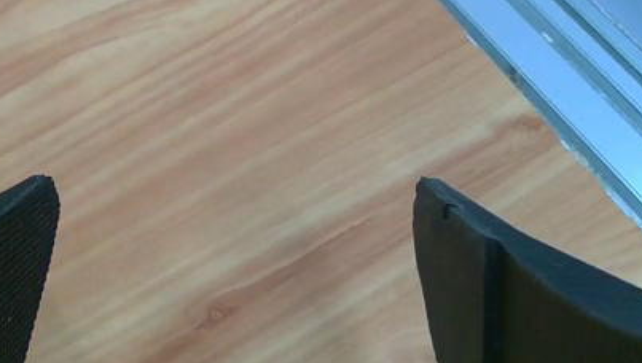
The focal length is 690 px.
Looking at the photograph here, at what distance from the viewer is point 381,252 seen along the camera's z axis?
254 millimetres

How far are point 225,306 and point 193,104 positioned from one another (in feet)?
0.265

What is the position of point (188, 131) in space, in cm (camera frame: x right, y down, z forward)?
(-5.2, -2.0, 26.6)

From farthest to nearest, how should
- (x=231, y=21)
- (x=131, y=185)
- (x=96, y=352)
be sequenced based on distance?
(x=231, y=21)
(x=131, y=185)
(x=96, y=352)

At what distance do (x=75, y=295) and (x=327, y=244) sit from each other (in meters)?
0.091

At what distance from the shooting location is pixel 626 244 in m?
0.262

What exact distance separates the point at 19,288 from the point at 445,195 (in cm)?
8.3

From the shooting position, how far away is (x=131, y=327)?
23.8cm

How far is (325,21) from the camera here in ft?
0.945

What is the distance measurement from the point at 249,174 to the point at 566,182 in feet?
0.393

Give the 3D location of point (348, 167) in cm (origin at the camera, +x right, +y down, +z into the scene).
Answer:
(1.0, -0.6, 26.5)

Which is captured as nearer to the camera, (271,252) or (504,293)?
(504,293)

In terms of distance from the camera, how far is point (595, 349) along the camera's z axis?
7.5 cm

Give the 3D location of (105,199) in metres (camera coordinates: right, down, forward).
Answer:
(-0.081, 0.007, 0.253)

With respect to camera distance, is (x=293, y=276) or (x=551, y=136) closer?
(x=293, y=276)

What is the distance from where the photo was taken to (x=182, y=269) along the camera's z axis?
0.246 m

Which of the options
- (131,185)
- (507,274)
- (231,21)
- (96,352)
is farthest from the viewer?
(231,21)

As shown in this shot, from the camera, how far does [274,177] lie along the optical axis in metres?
0.262

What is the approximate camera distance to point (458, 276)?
12.2 centimetres

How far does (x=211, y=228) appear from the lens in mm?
253

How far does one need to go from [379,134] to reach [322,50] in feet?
0.144

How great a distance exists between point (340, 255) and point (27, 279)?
13.8 centimetres

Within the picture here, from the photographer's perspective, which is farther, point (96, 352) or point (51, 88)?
point (51, 88)
